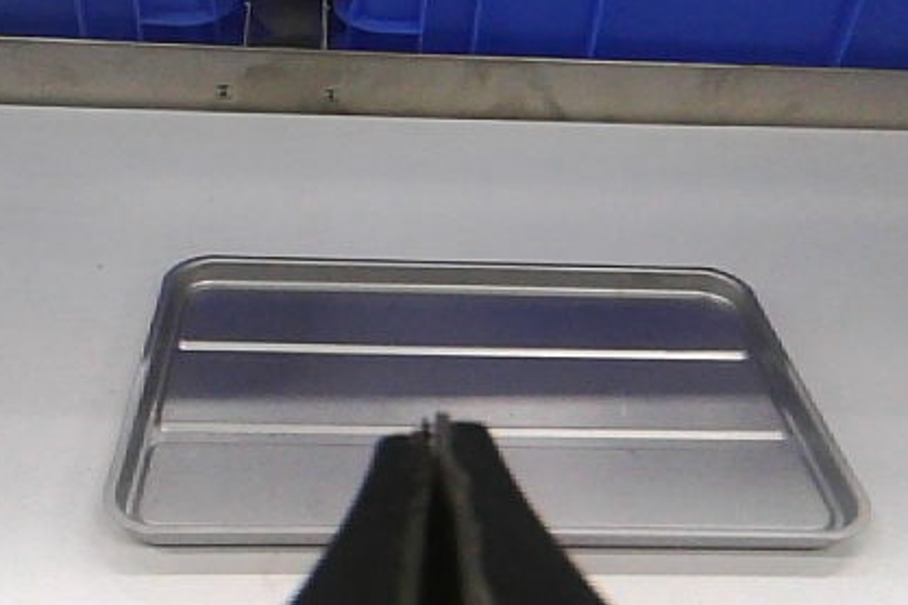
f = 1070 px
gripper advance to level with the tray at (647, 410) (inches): 9
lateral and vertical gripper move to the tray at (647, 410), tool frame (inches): right 3 and down 5
